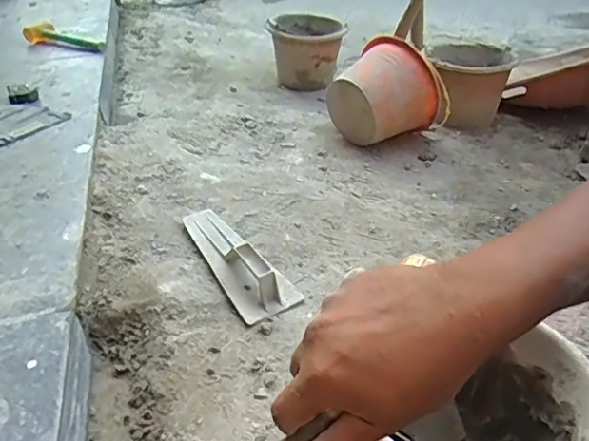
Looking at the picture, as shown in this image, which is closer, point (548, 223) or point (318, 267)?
point (548, 223)

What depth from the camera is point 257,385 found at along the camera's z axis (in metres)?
0.821

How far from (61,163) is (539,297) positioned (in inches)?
47.43

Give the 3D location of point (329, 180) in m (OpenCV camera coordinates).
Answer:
(0.085, -0.097, 1.308)

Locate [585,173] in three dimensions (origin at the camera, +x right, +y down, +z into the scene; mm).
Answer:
(759, -123, 1391)

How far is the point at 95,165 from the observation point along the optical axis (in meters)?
1.298

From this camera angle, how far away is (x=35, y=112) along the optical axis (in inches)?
59.68

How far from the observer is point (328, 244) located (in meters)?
1.105

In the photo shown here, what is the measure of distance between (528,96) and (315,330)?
1643 millimetres

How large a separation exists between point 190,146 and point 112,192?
0.981 feet

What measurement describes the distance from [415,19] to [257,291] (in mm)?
1846

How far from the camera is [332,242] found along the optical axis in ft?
3.644

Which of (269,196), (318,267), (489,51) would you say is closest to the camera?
(318,267)

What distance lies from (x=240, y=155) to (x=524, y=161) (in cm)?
76.0

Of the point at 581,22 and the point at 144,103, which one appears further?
the point at 581,22

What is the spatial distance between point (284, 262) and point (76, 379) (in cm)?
41.3

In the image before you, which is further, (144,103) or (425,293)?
(144,103)

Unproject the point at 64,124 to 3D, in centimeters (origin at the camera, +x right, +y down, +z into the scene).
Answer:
(-59.4, -24.7, 145.2)

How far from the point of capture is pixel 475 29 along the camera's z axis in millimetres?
2524

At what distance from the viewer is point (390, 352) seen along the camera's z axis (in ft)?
0.913

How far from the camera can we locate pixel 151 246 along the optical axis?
108.1cm

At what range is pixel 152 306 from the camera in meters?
0.953

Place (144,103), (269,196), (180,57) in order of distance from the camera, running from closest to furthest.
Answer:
(269,196)
(144,103)
(180,57)
